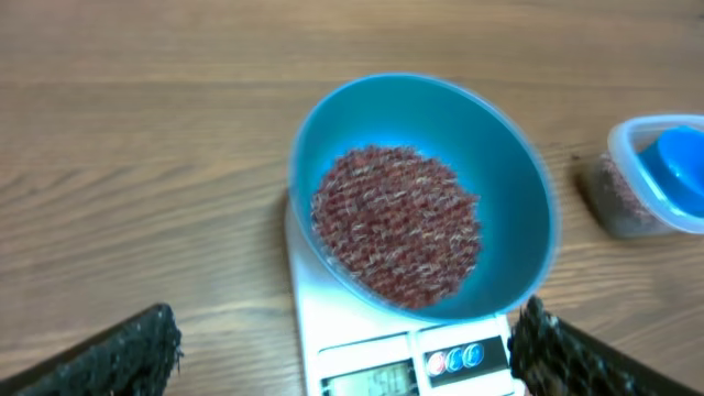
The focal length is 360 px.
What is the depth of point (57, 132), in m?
0.284
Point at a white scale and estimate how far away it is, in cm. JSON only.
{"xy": [377, 353], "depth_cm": 24.2}
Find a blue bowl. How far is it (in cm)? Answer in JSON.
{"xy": [394, 109], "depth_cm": 26.2}
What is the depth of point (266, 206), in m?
0.295
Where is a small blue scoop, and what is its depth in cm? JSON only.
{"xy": [673, 155], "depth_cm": 32.9}
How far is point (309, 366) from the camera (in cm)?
23.0
